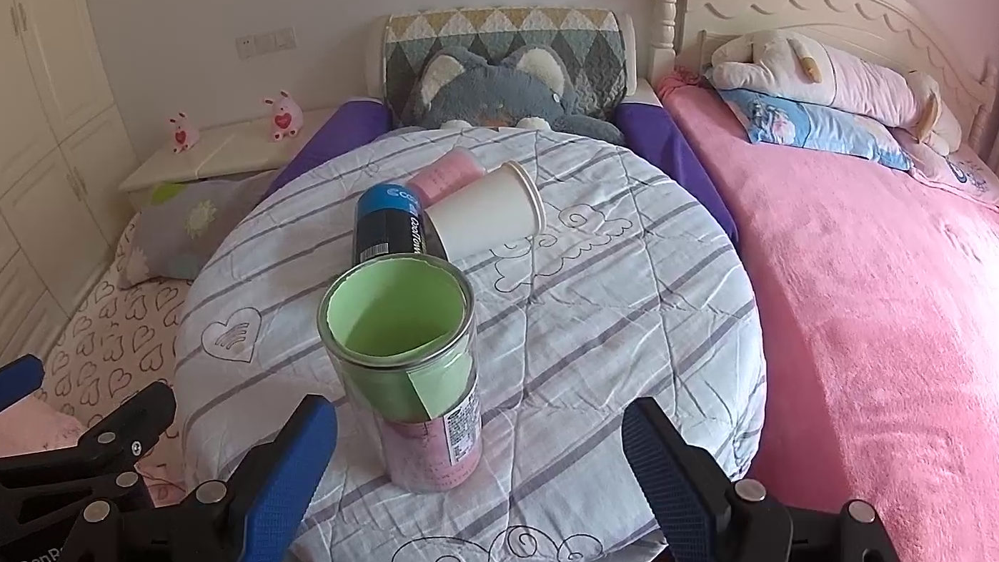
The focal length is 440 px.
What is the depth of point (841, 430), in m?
0.38
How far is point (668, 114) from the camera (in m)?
1.00
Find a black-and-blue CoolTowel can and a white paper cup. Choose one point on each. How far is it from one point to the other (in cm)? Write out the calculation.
Black-and-blue CoolTowel can: pixel (387, 213), depth: about 36.2 cm
White paper cup: pixel (499, 209), depth: about 37.6 cm
Difference across the image: about 9.4 cm
Depth difference = 37.6 - 36.2 = 1.4 cm
Distance = sqrt(difference across the image^2 + depth difference^2) = sqrt(9.4^2 + 1.4^2) = 9.5 cm
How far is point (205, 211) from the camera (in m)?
1.07
